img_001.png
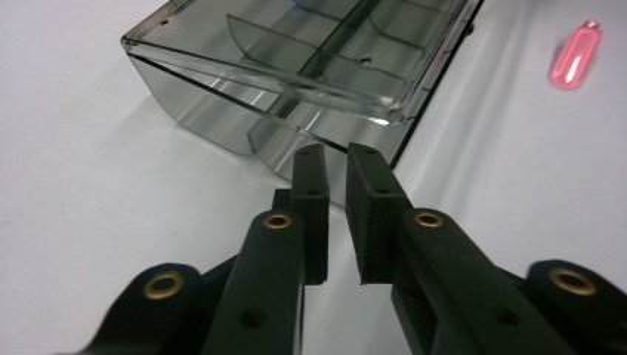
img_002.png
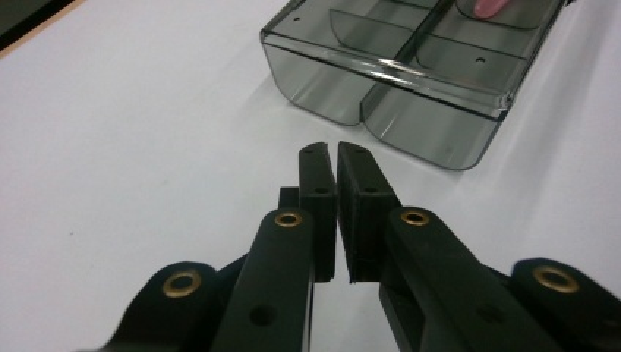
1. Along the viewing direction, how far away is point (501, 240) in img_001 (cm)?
Around 13.8 cm.
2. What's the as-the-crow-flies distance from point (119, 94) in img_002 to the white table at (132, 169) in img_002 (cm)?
About 7.8 cm, straight-line.
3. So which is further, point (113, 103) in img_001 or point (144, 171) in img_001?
It would be point (113, 103) in img_001.
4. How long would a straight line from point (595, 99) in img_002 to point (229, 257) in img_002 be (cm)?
It's about 21.1 cm.
